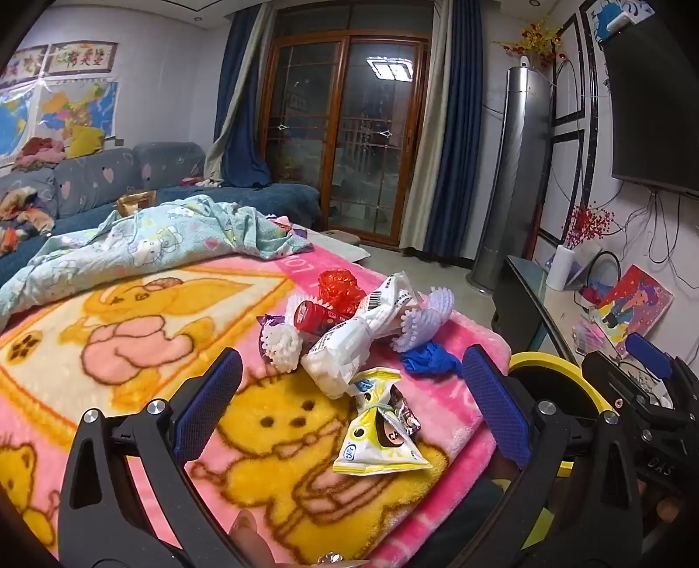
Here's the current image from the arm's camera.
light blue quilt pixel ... 144,240
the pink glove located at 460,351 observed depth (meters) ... no pink glove in this image
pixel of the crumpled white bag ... 350,350
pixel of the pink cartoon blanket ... 131,332
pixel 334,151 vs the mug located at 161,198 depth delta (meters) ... no mug in view
